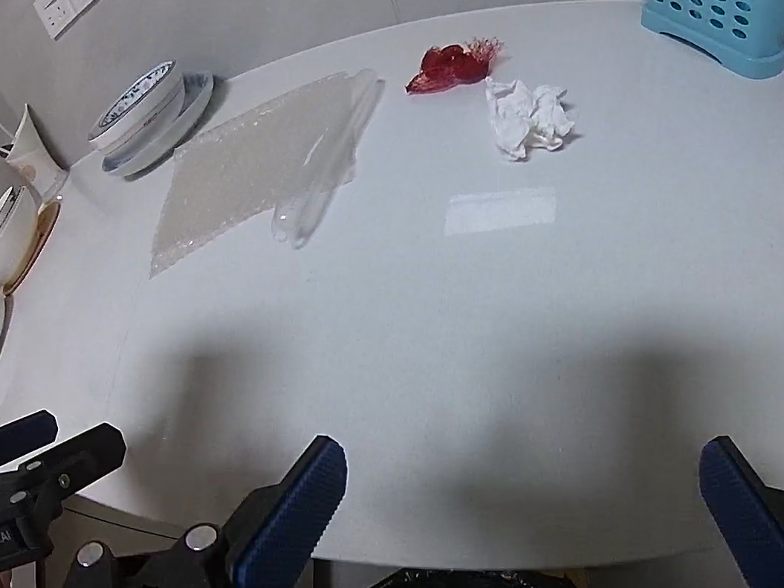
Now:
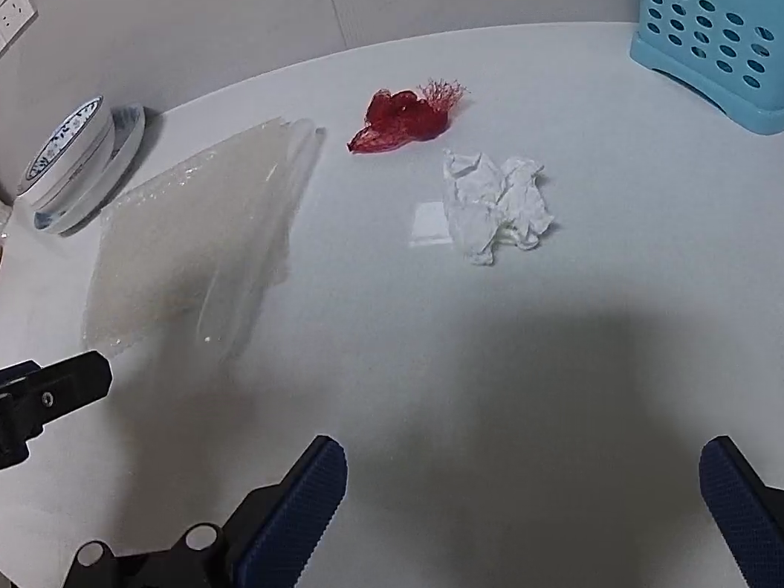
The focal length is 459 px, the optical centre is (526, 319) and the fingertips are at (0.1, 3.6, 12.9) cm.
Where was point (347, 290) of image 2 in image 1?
[405, 184]
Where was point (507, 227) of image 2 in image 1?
[537, 133]
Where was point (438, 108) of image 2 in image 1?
[480, 59]
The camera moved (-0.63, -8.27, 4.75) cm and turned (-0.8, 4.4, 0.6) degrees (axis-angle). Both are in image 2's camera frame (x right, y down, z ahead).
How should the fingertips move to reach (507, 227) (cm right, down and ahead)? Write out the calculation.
Match in image 1: (537, 133)
Lens distortion: too large to triangulate
Depth by eye ≈ 24.8 cm
Right of the camera = (x - centre x) * depth / focal length = (507 - 526) * 24.8 / 459 = -1.0 cm
Down from the camera = (y - centre y) * depth / focal length = (227 - 319) * 24.8 / 459 = -5.0 cm
Offset = (right, down, depth) - fingertips = (-1.0, -5.0, 24.8) - (0.1, 3.6, 12.9) = (-1.1, -8.6, 11.9) cm
If I closed now, would that point be between the fingertips? no
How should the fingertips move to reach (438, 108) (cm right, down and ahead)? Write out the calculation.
Match in image 1: (480, 59)
Lens distortion: too large to triangulate
Depth by eye ≈ 30.4 cm
Right of the camera ≈ -6.5 cm
Down from the camera ≈ -15.3 cm
Offset = (right, down, depth) - fingertips = (-6.5, -15.3, 30.4) - (0.1, 3.6, 12.9) = (-6.6, -18.9, 17.5) cm
If I closed now, would that point be between the fingertips? no
